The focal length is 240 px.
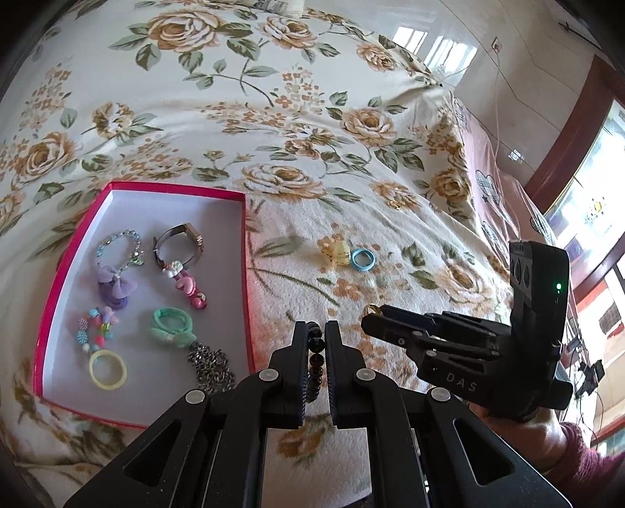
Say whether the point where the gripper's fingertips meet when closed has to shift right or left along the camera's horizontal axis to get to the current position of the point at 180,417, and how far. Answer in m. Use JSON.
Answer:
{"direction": "left", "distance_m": 0.042}

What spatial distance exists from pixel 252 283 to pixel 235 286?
2.1 centimetres

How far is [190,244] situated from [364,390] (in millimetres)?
257

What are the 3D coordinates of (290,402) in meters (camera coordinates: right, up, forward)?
(-0.009, -0.044, 0.070)

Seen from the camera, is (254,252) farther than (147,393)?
Yes

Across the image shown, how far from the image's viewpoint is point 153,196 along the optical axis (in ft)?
0.880

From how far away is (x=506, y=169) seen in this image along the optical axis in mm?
1071

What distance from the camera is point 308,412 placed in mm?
185

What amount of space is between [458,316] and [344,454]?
16.9 cm

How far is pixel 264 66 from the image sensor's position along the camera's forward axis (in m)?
0.410

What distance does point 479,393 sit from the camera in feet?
0.341

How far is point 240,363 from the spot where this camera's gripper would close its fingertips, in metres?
0.110

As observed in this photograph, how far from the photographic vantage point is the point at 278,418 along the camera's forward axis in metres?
0.066

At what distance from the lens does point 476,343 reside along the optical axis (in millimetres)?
169

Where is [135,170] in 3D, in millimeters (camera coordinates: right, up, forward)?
(-313, 168, 303)

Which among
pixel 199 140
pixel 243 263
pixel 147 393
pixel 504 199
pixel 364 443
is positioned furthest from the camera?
pixel 504 199

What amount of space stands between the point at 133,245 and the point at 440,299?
17.10 inches

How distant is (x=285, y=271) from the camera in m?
0.288

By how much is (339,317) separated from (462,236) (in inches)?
19.24

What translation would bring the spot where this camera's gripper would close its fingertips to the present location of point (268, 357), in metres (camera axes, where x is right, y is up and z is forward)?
(-0.045, -0.049, 0.080)

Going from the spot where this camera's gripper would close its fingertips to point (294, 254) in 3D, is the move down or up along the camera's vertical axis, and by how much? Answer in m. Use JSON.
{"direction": "up", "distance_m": 0.051}

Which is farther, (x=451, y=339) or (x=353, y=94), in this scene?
(x=353, y=94)

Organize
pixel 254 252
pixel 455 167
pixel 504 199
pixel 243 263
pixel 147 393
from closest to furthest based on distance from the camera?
pixel 147 393 < pixel 243 263 < pixel 254 252 < pixel 455 167 < pixel 504 199

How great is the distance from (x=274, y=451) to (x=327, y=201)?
14.42 inches

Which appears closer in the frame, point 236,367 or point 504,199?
point 236,367

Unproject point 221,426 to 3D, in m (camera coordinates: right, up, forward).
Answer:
(-0.032, -0.053, 0.063)

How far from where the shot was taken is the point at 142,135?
34.0cm
